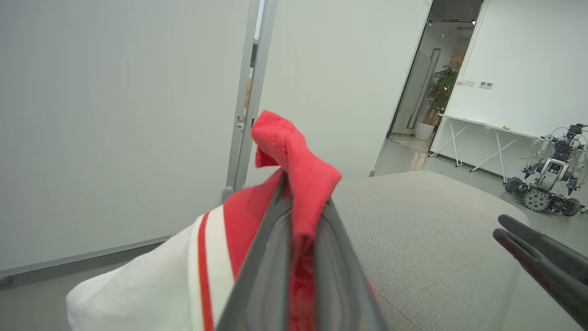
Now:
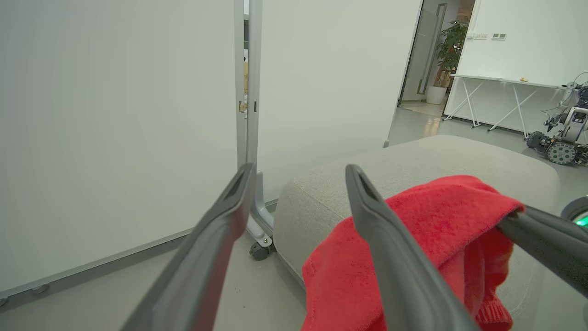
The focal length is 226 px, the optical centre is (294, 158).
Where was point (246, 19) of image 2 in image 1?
[255, 43]
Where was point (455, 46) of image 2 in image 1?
[446, 88]
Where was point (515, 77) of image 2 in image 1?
[498, 124]
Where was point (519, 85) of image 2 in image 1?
[501, 132]
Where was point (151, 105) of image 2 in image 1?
[154, 110]
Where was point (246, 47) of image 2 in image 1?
[252, 65]
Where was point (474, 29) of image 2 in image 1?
[464, 75]
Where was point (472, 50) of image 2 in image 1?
[460, 94]
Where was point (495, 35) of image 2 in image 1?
[482, 83]
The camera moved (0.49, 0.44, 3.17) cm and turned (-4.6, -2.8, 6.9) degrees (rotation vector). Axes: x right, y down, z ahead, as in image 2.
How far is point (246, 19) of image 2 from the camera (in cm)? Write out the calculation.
In image 1: (255, 43)
Lens distortion: small
Without the rotation = (255, 43) rotated by (4.6, 2.8, -6.9) degrees = (250, 26)
Shift in y = 26 - 19 = 7 px, too small to triangulate
Depth by eye: about 65.5 cm
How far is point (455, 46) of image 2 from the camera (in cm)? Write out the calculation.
In image 1: (446, 88)
Lens distortion: small
Without the rotation = (446, 88) rotated by (4.6, 2.8, -6.9) degrees = (457, 45)
Shift in x = 457 - 455 = 2 px, too small to triangulate
Depth by eye: about 394.1 cm
